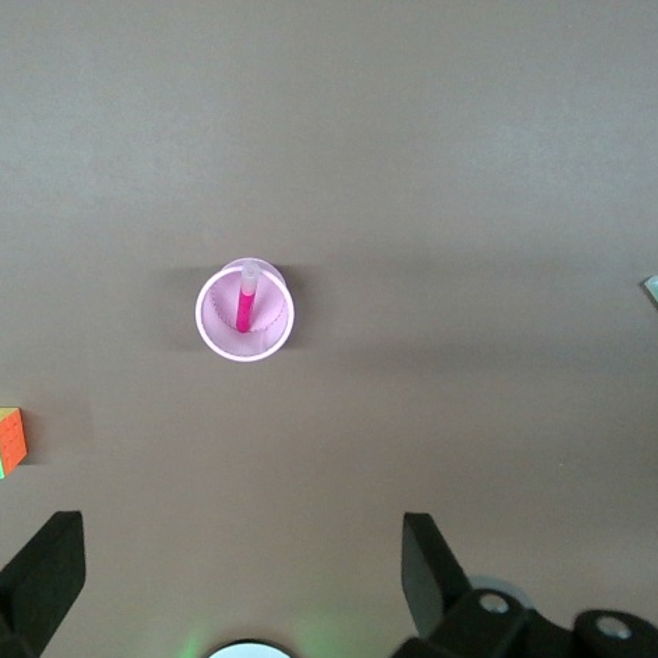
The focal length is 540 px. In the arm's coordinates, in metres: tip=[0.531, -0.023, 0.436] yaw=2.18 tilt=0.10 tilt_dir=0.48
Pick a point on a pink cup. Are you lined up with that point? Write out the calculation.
Pink cup: pixel (220, 316)
Spot straight below the gripper: (272, 332)
Offset right in the picture ≈ -0.058 m
Offset up in the picture ≈ 0.011 m
Picture right, in the arm's axes = (cos(yaw), sin(yaw)) = (cos(2.18), sin(2.18)) = (-0.572, 0.820)
Picture up, in the arm's axes = (-sin(yaw), cos(yaw)) = (-0.820, -0.572)
Move = offset right * picture right + offset up * picture up = -0.058 * (-0.572, 0.820) + 0.011 * (-0.820, -0.572) = (0.024, -0.054) m
Target = tip + move = (0.531, -0.023) + (0.024, -0.054) = (0.555, -0.077) m
Length of the move = sqrt(0.024^2 + (-0.054)^2) = 0.059 m
Lined up (within 0.02 m)? 0.059 >= 0.02, so no
